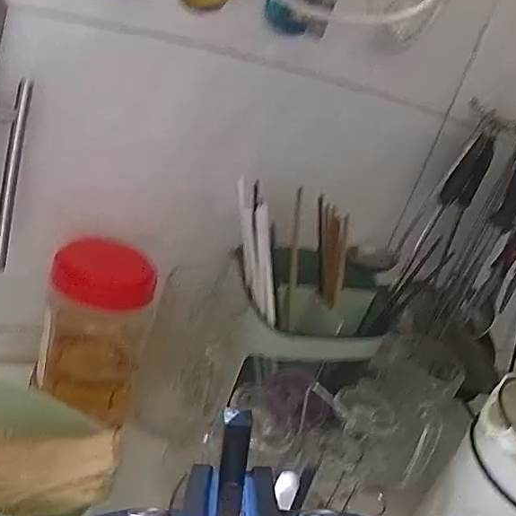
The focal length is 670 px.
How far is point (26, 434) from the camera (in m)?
0.550
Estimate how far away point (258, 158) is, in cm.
63.3
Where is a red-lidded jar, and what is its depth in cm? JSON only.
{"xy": [100, 283], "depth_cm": 54.5}
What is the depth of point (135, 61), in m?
0.530
